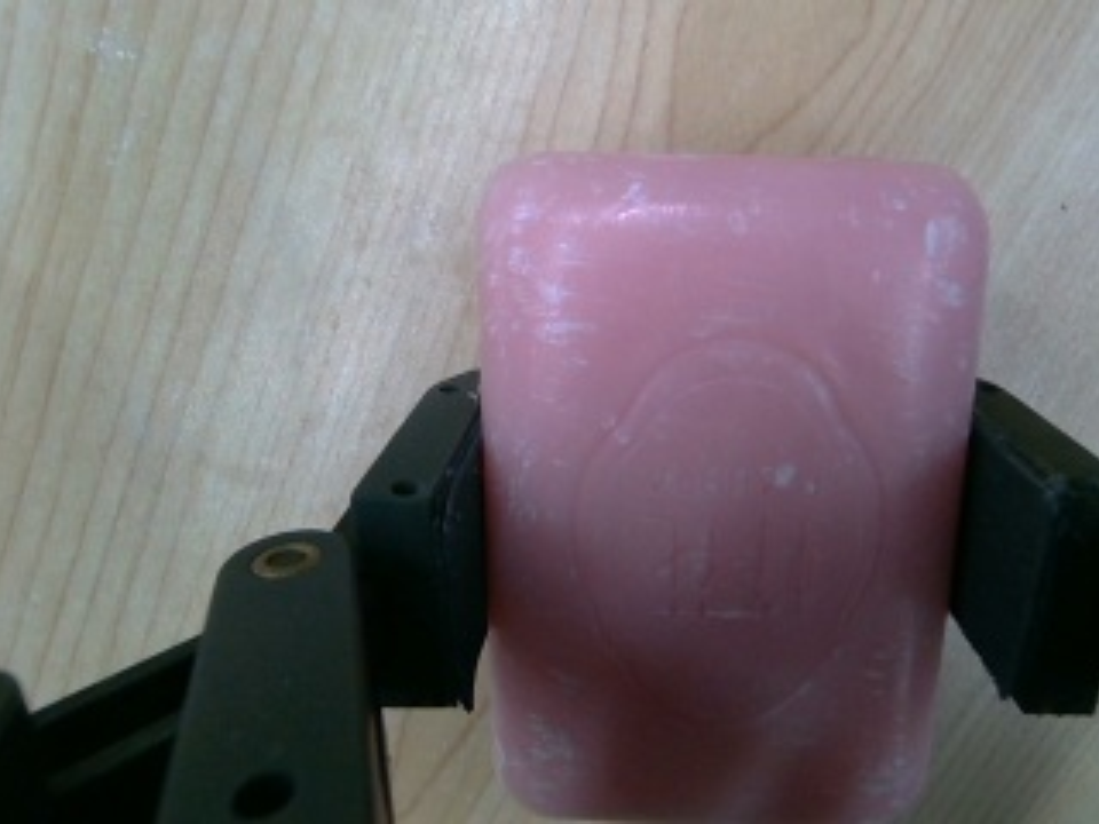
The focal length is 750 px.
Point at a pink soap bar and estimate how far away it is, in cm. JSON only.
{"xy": [729, 300], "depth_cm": 7.0}
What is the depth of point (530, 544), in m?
0.08
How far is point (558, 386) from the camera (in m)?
0.07
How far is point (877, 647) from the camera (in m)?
0.08
